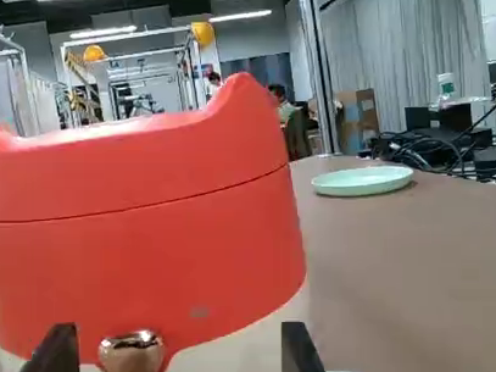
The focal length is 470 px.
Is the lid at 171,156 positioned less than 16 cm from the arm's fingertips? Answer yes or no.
yes
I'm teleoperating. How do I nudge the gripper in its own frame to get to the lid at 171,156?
left: 0.7 cm / up: 5.5 cm / forward: 3.9 cm
